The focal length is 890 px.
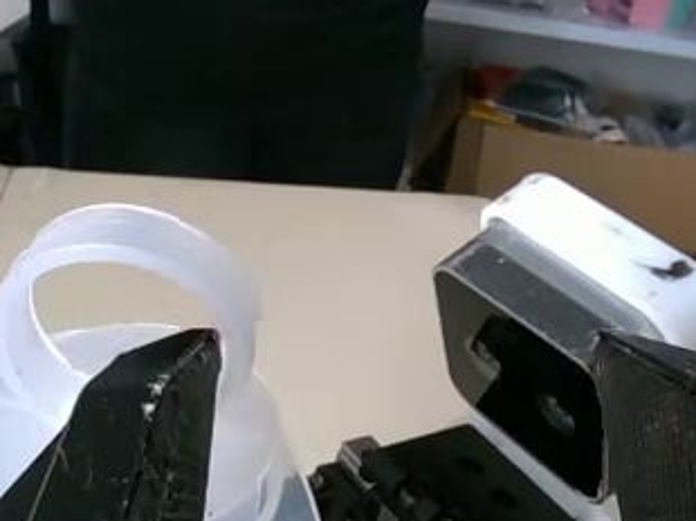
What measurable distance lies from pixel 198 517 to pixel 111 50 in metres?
0.830

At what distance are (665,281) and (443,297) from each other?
0.042 meters

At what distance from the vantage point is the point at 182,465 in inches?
3.25

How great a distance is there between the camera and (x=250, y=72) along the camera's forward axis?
87.8 centimetres

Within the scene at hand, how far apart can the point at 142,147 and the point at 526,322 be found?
2.579ft

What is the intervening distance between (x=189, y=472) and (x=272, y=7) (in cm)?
82.2

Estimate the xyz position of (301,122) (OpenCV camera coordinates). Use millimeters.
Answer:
(-49, -142, 915)

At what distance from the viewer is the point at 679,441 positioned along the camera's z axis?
8.4cm

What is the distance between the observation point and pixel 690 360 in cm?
9.1

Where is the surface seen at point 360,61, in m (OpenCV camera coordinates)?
(0.011, -0.202, 0.908)

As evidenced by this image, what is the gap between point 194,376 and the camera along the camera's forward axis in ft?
0.297

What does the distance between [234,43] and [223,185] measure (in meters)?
0.190

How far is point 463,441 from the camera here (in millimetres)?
188

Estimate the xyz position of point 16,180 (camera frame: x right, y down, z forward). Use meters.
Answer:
(-0.256, -0.061, 0.674)

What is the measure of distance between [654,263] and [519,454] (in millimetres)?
56

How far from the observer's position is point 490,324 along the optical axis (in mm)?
159

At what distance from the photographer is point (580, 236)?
0.153m

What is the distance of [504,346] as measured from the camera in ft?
0.521
